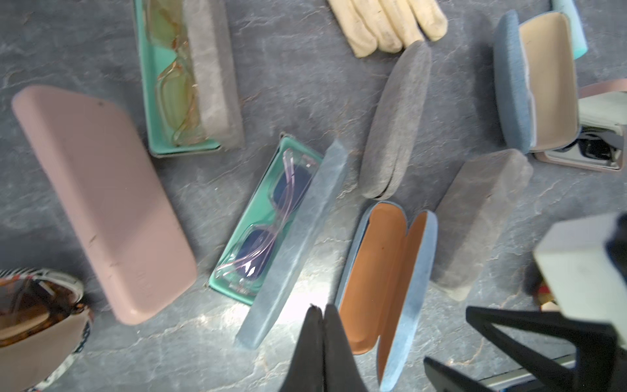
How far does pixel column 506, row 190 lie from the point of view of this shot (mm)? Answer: In camera coordinates, pixel column 506, row 190 has a depth of 225mm.
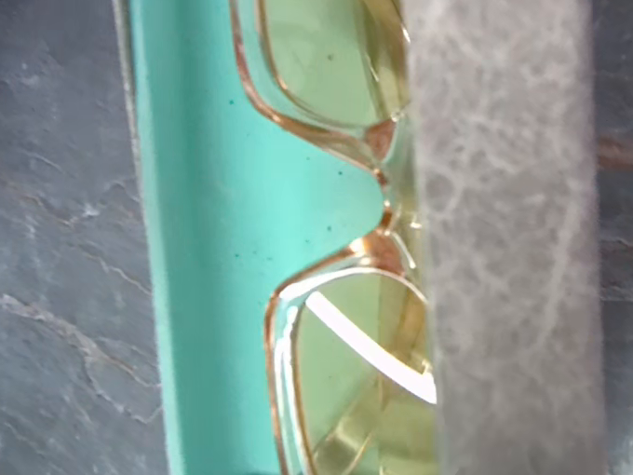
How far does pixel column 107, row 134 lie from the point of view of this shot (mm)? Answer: In camera coordinates, pixel column 107, row 134 has a depth of 194mm.
